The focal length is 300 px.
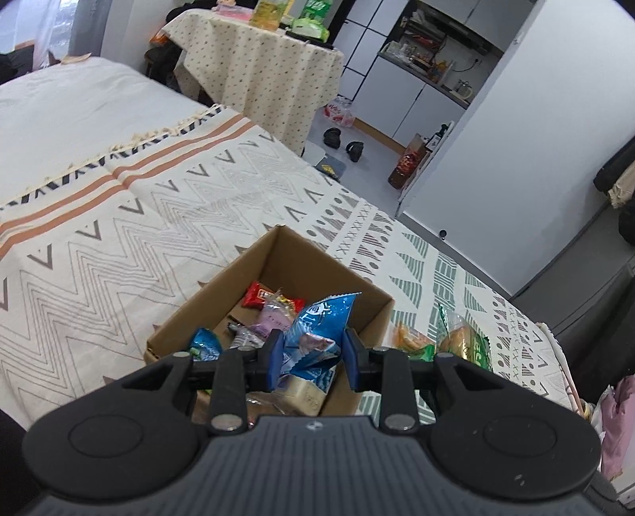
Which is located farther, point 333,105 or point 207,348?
point 333,105

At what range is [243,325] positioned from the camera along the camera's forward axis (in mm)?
313

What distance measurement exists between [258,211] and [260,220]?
0.024 meters

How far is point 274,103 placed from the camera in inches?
29.38

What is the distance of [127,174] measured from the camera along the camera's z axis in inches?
15.68

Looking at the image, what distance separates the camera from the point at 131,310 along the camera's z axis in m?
0.269

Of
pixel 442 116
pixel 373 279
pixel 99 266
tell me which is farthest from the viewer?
pixel 442 116

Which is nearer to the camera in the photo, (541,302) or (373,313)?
(373,313)

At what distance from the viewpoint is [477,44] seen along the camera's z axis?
175.0 centimetres

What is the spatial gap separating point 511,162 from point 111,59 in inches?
82.50

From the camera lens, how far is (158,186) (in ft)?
1.369

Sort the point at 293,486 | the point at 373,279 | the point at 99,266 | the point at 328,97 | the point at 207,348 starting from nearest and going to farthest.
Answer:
the point at 293,486 → the point at 207,348 → the point at 99,266 → the point at 373,279 → the point at 328,97

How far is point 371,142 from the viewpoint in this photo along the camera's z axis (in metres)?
2.341

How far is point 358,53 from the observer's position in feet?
8.042

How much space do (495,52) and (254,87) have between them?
2566 mm

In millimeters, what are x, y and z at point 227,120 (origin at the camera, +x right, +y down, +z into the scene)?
(-201, -336, 612)

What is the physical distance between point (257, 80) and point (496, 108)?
1120 millimetres

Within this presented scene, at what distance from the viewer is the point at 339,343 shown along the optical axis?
0.452 feet

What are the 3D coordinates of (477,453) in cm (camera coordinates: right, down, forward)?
(3.3, 3.9, 4.4)

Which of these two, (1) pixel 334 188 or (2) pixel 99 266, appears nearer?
(2) pixel 99 266

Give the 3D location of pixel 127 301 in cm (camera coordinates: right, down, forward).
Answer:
(-20.3, 4.0, 27.4)

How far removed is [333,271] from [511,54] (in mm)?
1476

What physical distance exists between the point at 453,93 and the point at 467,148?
1.495 metres
